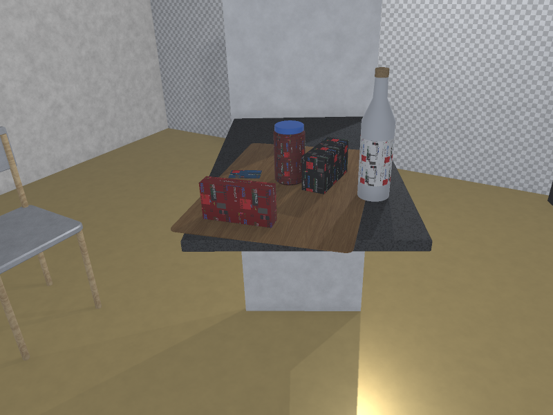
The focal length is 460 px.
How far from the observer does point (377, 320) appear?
2.10m

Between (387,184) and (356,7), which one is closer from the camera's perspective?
(387,184)

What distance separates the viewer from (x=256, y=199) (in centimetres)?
97.4

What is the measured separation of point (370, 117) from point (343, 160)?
0.21 meters

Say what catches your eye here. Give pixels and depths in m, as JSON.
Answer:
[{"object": "jar", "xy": [289, 151], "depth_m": 1.142}, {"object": "box", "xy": [238, 201], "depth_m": 0.991}, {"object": "card", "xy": [245, 174], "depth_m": 1.260}]

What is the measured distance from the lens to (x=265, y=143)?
149.1 cm

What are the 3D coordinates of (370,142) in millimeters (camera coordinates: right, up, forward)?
(212, 145, 1032)

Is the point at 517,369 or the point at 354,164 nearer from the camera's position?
the point at 354,164

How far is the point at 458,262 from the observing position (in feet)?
8.15

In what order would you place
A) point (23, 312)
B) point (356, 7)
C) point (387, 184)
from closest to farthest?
point (387, 184)
point (356, 7)
point (23, 312)

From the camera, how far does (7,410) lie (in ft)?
5.64

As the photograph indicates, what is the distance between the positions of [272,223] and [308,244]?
10.7 cm

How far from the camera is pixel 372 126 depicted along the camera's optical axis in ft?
3.33

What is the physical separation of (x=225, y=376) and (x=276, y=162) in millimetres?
1047

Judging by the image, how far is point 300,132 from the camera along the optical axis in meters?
1.13

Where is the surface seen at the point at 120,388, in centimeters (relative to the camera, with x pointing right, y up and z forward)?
(-60.8, -70.5, 179.4)

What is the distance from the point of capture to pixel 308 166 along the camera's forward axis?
3.685 feet

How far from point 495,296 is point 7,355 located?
223.2cm
